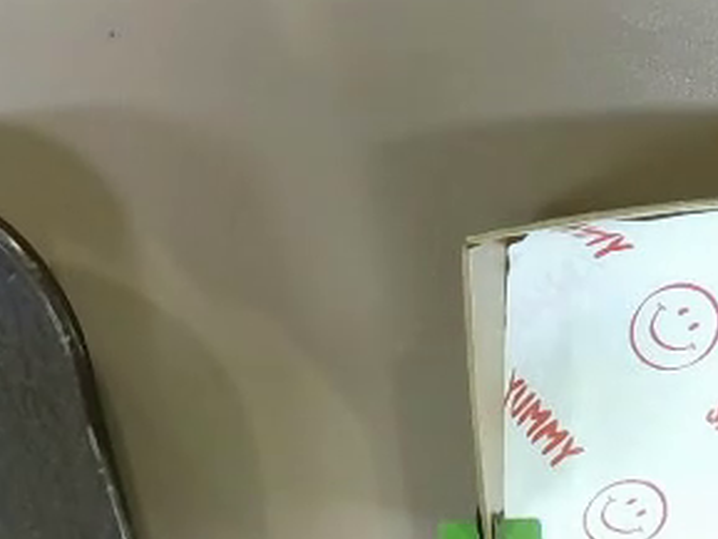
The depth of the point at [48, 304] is 173 mm.
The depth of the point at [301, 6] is 153 mm.
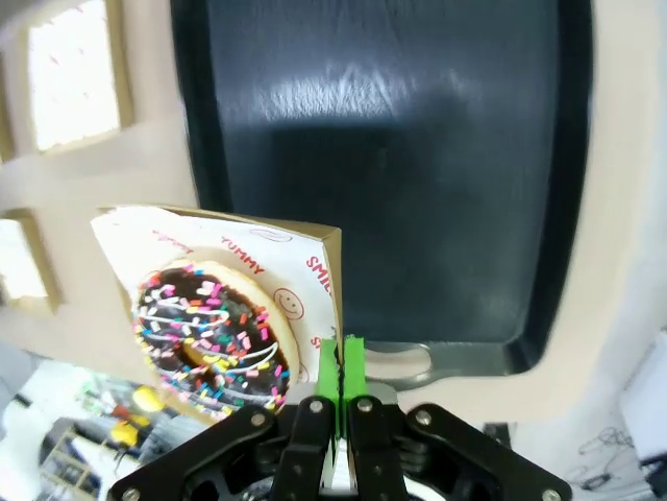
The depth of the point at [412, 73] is 231 mm.
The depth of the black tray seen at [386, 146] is 258 mm.
